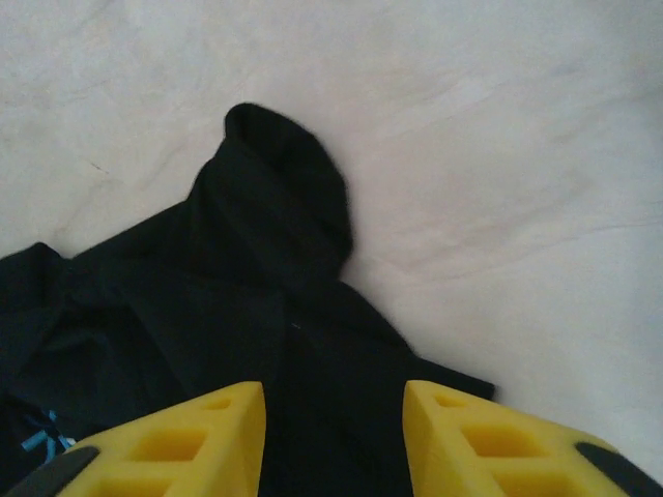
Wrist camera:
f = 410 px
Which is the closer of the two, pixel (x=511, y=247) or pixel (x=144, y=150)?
Pixel (x=511, y=247)
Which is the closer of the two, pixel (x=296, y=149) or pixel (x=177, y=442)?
Pixel (x=177, y=442)
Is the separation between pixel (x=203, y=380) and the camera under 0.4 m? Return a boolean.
True
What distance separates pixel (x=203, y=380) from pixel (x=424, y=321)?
0.105 m
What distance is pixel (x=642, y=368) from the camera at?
0.163 m
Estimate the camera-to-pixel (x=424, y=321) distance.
0.191 m
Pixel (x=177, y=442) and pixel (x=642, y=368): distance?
0.180 m
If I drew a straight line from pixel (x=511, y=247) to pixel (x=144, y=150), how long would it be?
0.218 m
